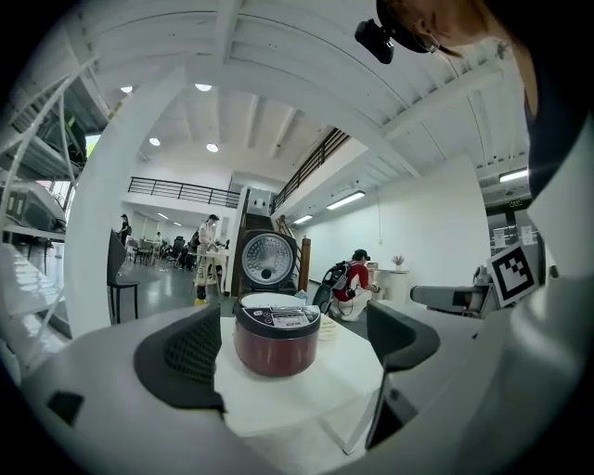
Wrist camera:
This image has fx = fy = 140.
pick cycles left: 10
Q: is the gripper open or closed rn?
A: The gripper is open.
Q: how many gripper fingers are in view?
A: Two black gripper fingers are in view.
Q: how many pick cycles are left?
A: 10 pick cycles
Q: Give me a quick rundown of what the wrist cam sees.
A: A dark red cooker with a black top sits on a white table between two black gripper fingers. Behind it is a bright, white-walled indoor space with a railed upper level, and a person in a red top is crouched or seated to the right. More people are visible farther back on the left.
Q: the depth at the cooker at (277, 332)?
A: The cooker at (277, 332) sits about 0.27 m away.
